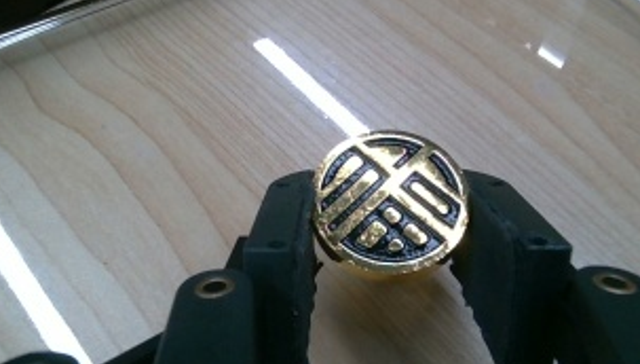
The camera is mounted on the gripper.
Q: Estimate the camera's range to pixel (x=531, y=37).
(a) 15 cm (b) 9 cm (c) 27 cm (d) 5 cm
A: a
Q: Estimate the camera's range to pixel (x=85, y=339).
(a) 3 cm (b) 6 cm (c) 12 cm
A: c
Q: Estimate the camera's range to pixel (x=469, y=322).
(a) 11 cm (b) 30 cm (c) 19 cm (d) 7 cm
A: a
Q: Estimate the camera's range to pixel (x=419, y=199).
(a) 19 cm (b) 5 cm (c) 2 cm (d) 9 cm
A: d
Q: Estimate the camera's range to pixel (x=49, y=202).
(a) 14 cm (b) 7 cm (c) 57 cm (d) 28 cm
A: a
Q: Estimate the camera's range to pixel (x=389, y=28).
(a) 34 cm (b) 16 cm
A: b
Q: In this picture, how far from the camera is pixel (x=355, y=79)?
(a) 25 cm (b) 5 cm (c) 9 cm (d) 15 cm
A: d
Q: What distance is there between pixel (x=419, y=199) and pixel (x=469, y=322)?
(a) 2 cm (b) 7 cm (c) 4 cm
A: c
